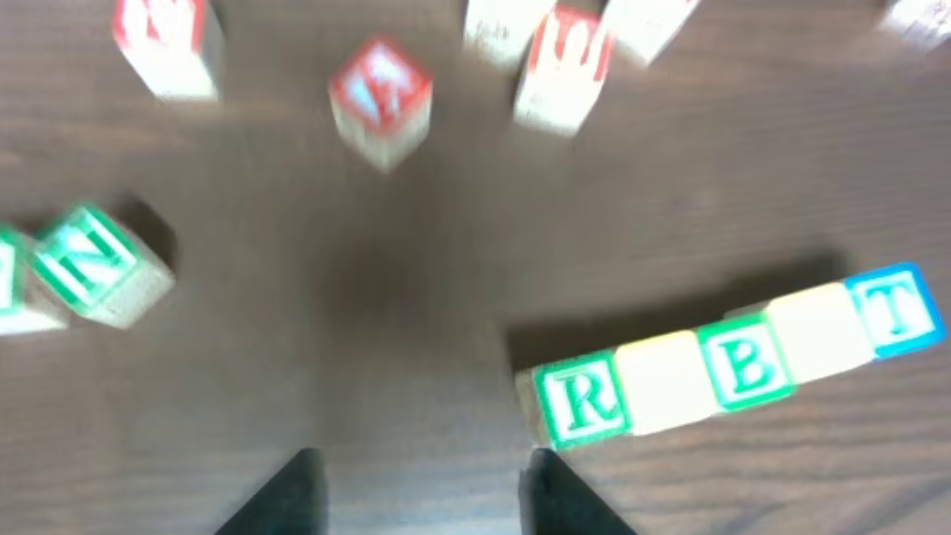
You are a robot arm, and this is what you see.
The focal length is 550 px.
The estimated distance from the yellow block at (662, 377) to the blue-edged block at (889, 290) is four inches.
